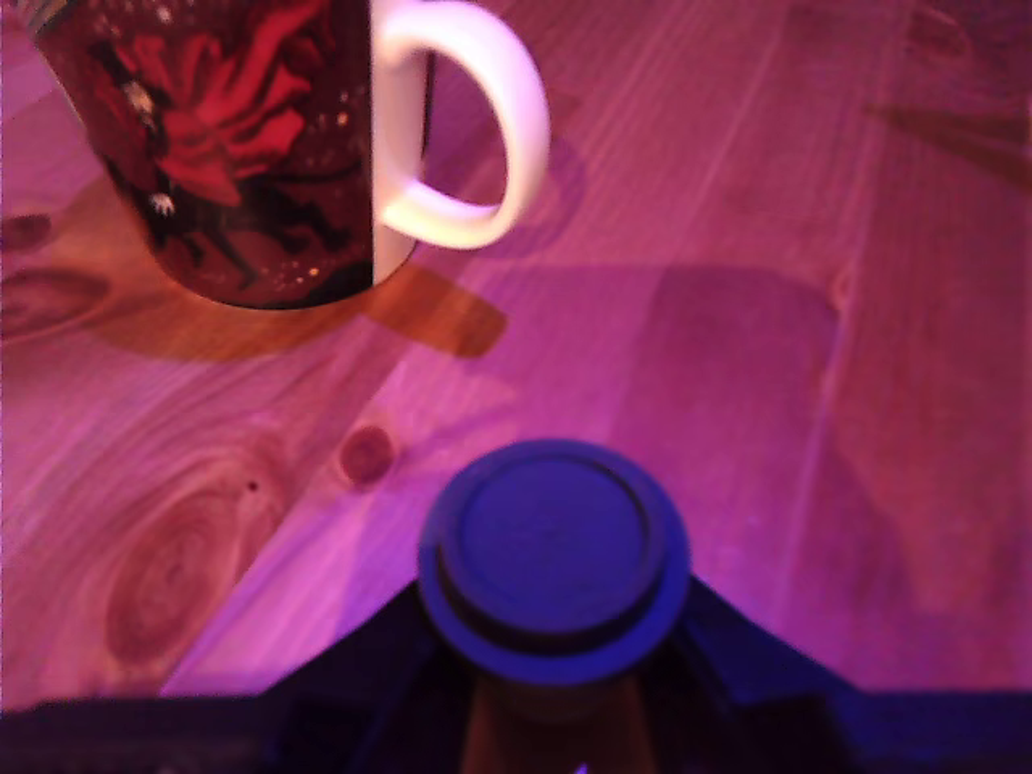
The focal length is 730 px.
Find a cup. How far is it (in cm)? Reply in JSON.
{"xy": [255, 128], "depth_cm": 13.2}
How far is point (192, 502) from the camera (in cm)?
14.5
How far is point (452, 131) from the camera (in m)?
0.228
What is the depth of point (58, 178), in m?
0.199
